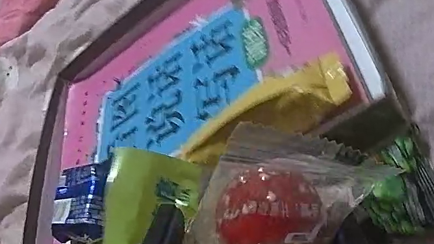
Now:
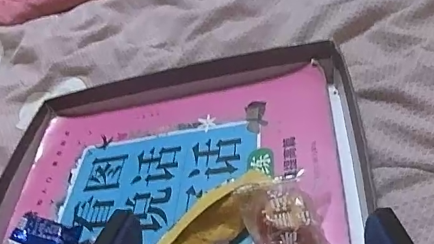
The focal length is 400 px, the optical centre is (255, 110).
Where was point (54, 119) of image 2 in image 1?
[71, 88]
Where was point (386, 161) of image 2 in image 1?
out of view
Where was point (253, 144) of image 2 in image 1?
[241, 19]
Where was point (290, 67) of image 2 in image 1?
out of view
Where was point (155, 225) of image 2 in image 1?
[174, 128]
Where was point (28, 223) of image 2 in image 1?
[67, 178]
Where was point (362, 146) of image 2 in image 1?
out of view
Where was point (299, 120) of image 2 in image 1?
out of view
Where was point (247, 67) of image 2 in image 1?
out of view
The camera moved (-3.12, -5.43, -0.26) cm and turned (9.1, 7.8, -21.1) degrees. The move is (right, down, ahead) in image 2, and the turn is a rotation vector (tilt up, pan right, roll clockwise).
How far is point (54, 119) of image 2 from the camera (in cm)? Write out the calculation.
In image 1: (71, 88)
Lens distortion: too large to triangulate
Depth by eye ≈ 38.5 cm
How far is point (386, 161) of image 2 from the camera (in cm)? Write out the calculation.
In image 1: out of view, so can't triangulate
Depth by eye ≈ 25.5 cm
